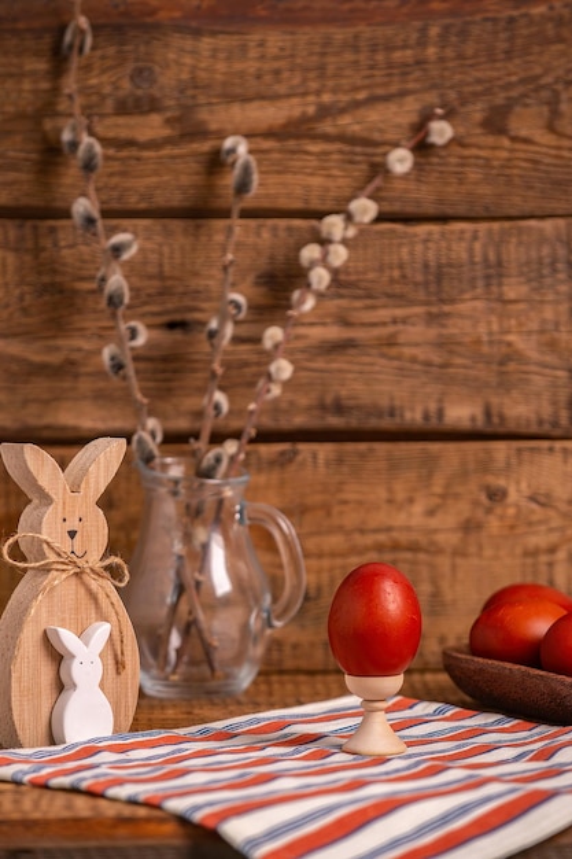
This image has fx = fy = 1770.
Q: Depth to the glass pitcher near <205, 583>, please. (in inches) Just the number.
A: 42
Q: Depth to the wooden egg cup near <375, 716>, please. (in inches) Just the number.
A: 35
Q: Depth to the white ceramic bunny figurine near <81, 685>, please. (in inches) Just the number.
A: 36
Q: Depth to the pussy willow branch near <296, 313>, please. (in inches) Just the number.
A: 44
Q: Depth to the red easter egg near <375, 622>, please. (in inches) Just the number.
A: 34
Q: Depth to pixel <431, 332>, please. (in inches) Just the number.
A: 47
